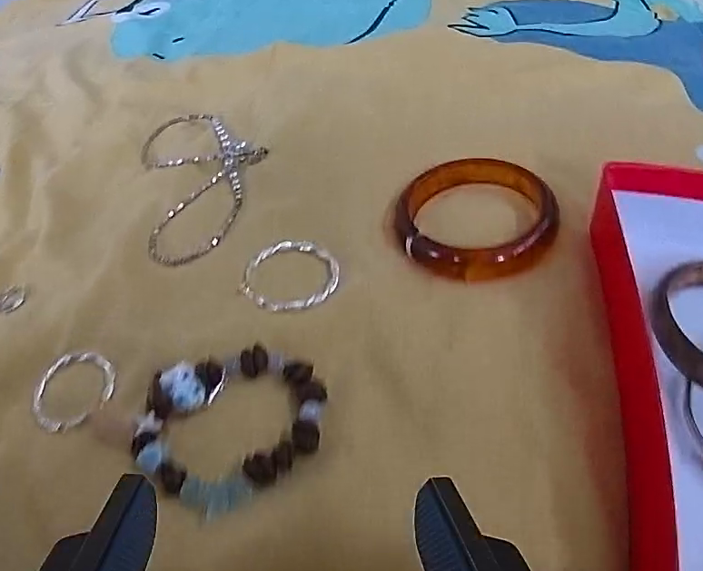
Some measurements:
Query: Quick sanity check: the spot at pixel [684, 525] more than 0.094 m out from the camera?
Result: Yep
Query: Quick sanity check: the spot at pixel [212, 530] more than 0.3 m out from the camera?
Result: Nope
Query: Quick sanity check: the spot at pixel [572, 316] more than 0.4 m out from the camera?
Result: Nope
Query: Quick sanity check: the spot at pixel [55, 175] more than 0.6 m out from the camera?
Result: Nope
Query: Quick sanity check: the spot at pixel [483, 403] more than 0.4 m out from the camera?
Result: Nope
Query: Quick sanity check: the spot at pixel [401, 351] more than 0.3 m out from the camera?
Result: Nope
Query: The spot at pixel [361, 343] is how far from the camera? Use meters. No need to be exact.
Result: 0.21 m
